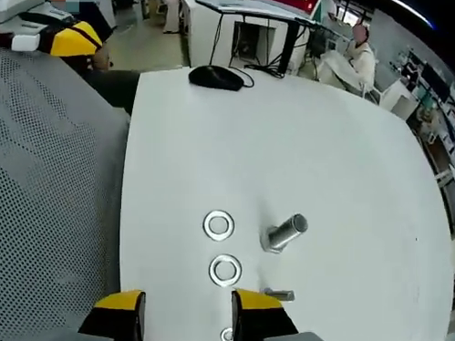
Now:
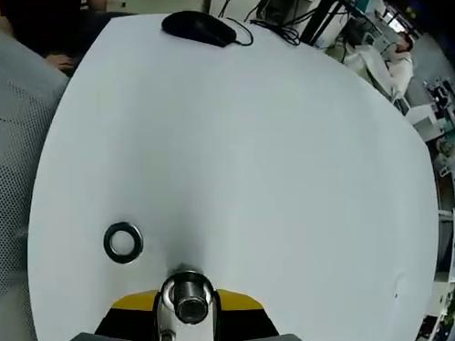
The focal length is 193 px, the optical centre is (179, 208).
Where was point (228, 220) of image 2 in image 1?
[281, 197]
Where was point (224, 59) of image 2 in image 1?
[241, 100]
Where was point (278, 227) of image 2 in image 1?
[311, 197]
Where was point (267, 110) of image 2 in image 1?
[279, 129]
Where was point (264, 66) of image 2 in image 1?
[267, 99]
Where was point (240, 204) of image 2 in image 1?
[284, 187]
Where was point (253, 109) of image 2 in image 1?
[271, 130]
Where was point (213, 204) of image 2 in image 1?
[269, 189]
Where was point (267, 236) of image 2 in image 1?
[307, 203]
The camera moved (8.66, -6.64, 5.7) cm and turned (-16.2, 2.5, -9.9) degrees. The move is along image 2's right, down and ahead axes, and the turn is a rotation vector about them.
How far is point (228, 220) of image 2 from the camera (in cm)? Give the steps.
Same point in image 1: (281, 197)
Lens distortion: too large to triangulate
Estimated depth ≈ 16.8 cm
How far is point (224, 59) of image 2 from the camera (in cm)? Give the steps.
Same point in image 1: (241, 100)
Lens distortion: too large to triangulate
Estimated depth ≈ 19.6 cm
